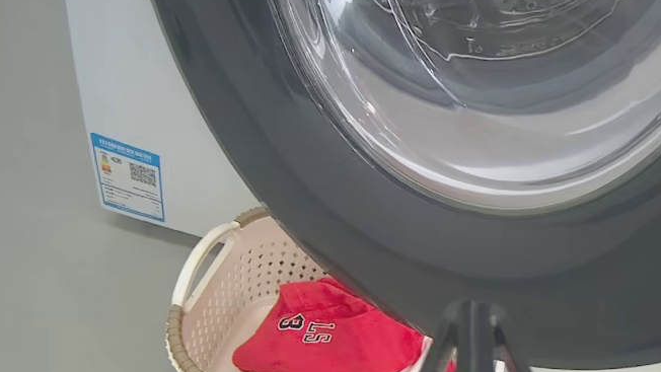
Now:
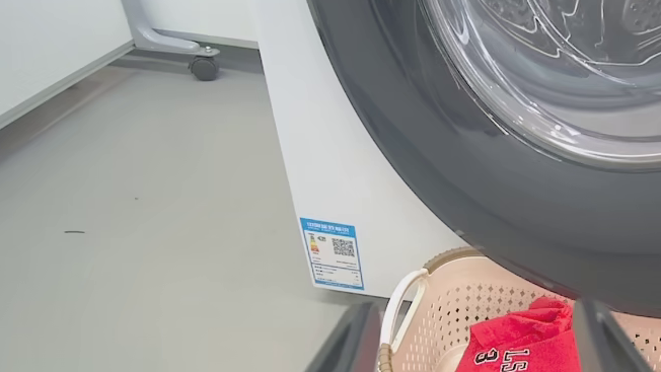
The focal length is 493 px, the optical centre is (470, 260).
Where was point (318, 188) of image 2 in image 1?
[117, 106]
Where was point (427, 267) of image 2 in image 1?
[239, 220]
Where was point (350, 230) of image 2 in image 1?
[153, 158]
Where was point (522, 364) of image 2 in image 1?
[326, 336]
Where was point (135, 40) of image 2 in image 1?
out of view
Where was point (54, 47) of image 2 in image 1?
out of view
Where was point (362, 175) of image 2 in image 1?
[174, 102]
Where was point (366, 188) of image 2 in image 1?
[177, 117]
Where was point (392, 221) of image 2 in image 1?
[206, 158]
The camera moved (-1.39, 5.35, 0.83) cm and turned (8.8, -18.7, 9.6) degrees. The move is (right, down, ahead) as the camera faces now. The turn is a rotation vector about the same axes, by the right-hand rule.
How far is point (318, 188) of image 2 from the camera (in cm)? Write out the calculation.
In image 1: (117, 106)
Lens distortion: too large to triangulate
Depth ≈ 53.8 cm
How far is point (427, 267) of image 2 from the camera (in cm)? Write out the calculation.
In image 1: (239, 220)
Lens distortion: small
Without the rotation = (239, 220) rotated by (-8.8, 18.7, -9.6) degrees = (417, 319)
Parallax in y = 319 − 267 = 52 px
Pixels from centre = 319 − 260 = 59 px
Depth = (focal length × move down − pixels from centre × move ahead) ÷ parallax = (493 × 5.35 − 59 × 0.83) ÷ 52 = (2637.55 − 48.97) ÷ 52 = 2588.58 ÷ 52 = 49.8 cm
